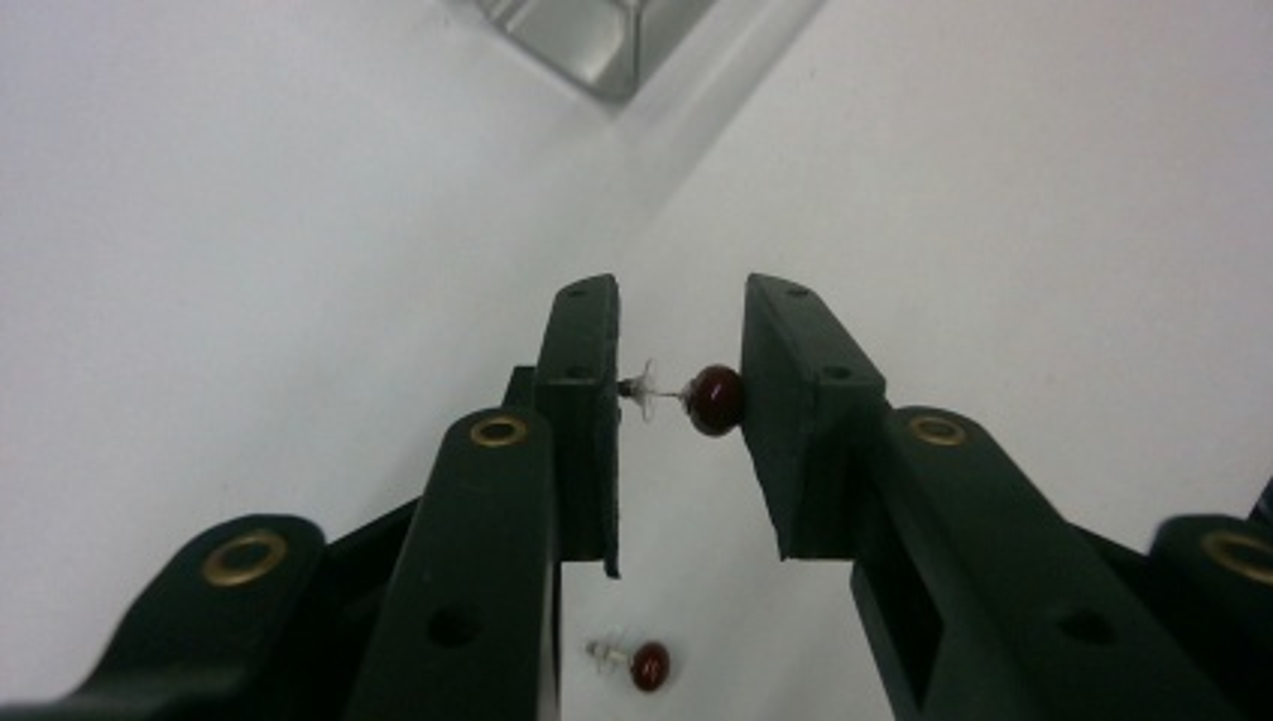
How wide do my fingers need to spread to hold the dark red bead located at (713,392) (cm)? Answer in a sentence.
The dark red bead located at (713,392) is approximately 1.1 centimetres in width.
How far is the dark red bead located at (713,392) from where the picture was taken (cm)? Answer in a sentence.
The distance from the camera to the dark red bead located at (713,392) is 10.8 centimetres.
